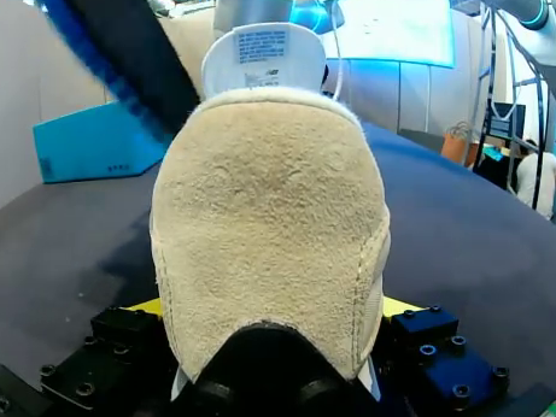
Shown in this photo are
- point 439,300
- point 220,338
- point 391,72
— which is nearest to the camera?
point 220,338

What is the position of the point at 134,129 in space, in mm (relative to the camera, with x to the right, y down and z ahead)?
(-254, -137, 385)

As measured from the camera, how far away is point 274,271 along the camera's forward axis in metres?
0.058

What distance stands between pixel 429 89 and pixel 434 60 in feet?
1.125

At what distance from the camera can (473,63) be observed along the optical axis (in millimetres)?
1481

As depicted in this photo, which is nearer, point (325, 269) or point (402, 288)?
point (325, 269)

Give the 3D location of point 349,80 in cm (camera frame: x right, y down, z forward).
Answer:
(60.6, -108.0, 190.5)

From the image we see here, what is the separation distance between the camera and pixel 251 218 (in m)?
0.058

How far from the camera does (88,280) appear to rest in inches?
6.37

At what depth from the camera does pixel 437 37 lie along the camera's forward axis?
1.285 m

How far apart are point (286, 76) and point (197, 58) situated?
2642 mm

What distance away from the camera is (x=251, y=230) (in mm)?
58

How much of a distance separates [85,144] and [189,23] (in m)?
2.555

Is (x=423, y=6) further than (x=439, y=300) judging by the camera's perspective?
Yes

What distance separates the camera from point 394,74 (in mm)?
1757

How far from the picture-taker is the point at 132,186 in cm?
36.2

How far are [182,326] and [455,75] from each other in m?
2.440

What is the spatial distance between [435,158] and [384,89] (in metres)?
1.717

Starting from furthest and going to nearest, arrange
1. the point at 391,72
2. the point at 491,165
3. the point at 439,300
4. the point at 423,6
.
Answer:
the point at 391,72
the point at 491,165
the point at 423,6
the point at 439,300

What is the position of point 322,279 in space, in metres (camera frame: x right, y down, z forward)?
(0.011, 0.017, 0.058)

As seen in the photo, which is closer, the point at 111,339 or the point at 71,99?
the point at 111,339

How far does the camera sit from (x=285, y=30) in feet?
0.405

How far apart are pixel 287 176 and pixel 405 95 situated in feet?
7.399
